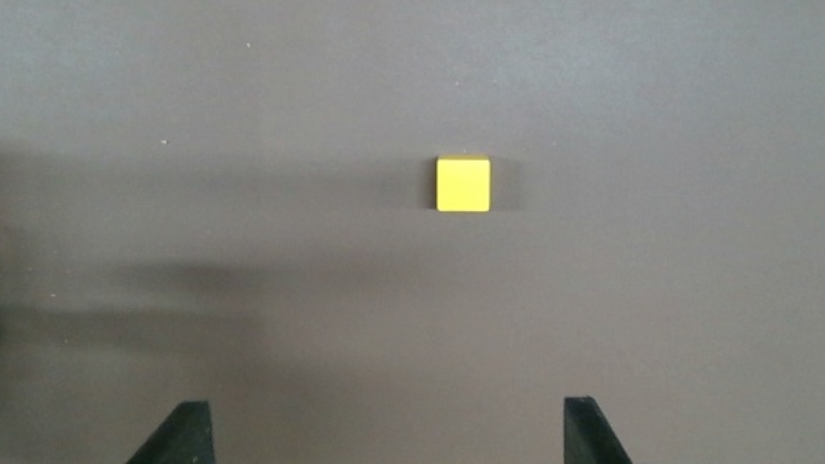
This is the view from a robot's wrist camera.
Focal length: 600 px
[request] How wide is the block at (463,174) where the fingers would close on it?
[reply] Looks like 5 cm.
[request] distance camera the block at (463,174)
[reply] I'd say 57 cm.
